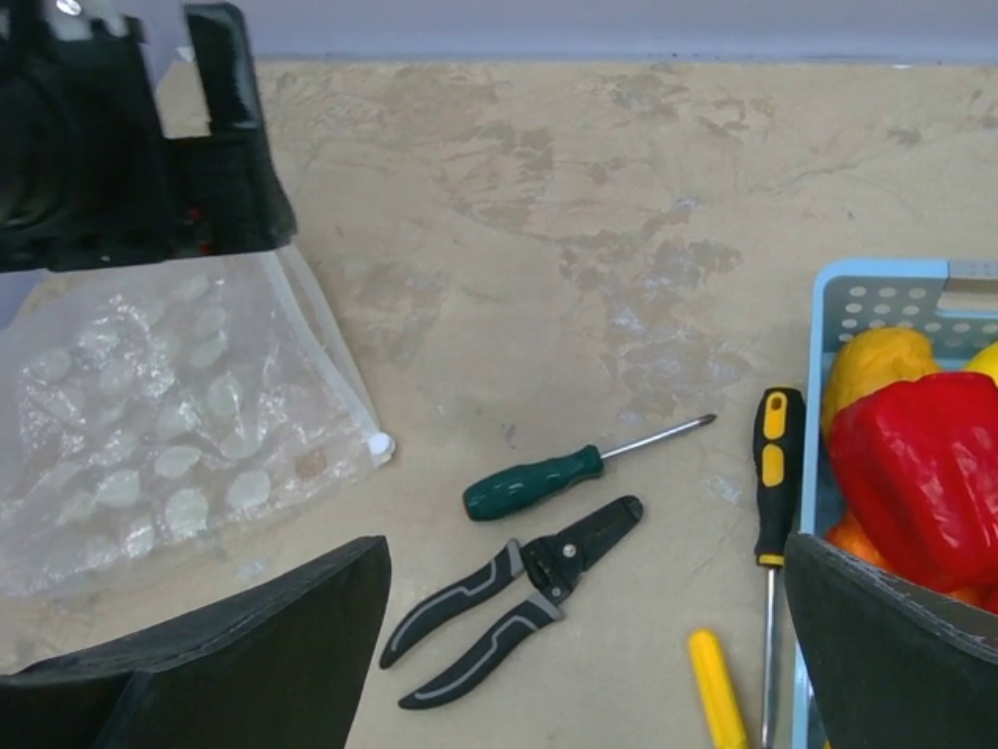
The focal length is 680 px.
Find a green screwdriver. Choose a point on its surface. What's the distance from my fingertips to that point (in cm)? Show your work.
Where the fingertips would meet: pixel (581, 550), depth ~ 14.6 cm
Green screwdriver: pixel (518, 487), depth ~ 39.9 cm
Ahead = object depth - fingertip depth = 39.9 - 14.6 = 25.3 cm
Right of the fingertips ~ -4.1 cm
Down from the fingertips ~ 2.6 cm
Straight-line distance = sqrt(ahead**2 + right**2 + down**2) = sqrt(25.3**2 + (-4.1)**2 + 2.6**2) = 25.8 cm
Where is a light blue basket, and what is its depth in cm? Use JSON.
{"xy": [972, 303], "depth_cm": 35.3}
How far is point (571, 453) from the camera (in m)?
0.427
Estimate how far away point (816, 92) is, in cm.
50.7
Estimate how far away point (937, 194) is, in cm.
45.1
